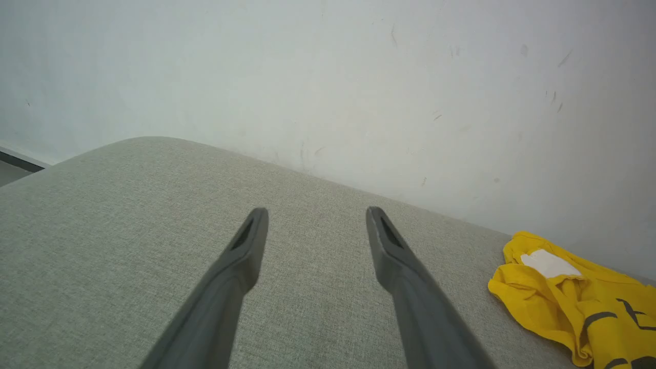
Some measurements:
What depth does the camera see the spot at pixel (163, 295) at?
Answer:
185 millimeters
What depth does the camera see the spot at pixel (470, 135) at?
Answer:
445 millimeters
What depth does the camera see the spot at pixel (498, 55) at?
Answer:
381 millimeters
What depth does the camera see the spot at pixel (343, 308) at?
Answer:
202 millimeters
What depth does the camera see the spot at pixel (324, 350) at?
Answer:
173 millimeters
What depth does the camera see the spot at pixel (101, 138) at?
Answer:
656 millimeters
